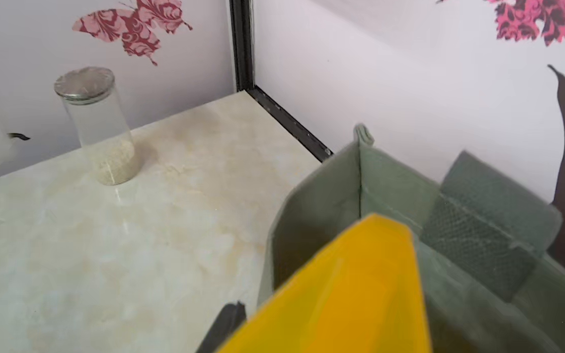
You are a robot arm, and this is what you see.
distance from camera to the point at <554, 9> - 0.260 m
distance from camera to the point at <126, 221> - 0.489 m
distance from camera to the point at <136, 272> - 0.440 m
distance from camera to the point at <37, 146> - 0.608 m
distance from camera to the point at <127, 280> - 0.433 m
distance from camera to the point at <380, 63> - 0.437 m
